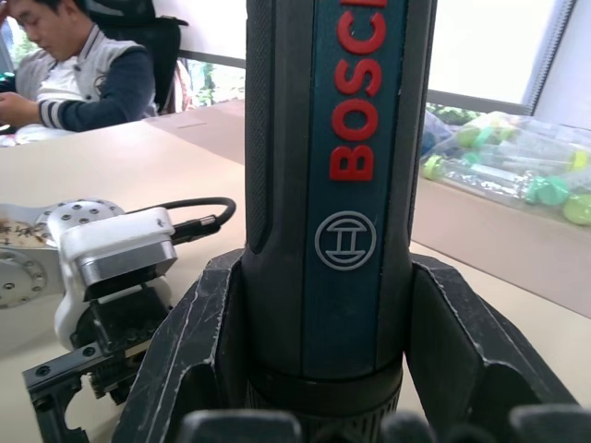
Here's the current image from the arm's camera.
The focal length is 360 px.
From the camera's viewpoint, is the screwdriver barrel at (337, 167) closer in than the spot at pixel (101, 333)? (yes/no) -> Yes.
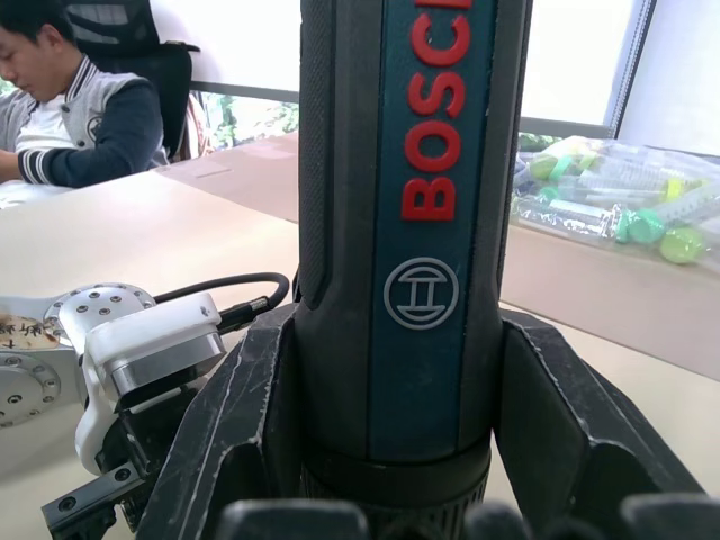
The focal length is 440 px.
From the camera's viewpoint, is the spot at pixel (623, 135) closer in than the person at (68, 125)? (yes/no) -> Yes.
